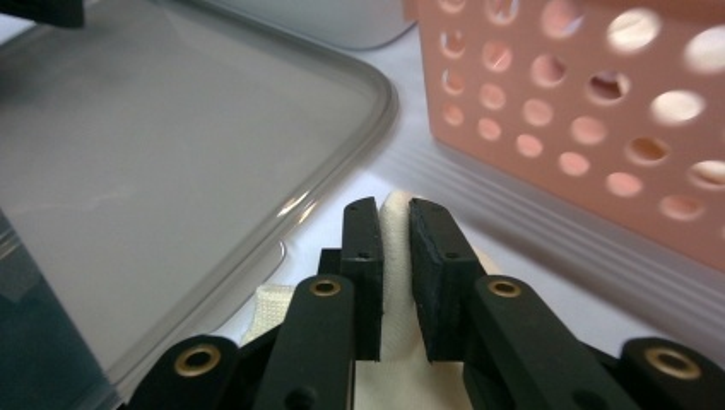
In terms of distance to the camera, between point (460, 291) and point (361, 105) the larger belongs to point (361, 105).
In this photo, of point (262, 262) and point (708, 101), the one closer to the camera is point (708, 101).
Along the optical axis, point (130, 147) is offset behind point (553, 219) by 6.3 centimetres.
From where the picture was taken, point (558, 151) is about 11.8 centimetres away.
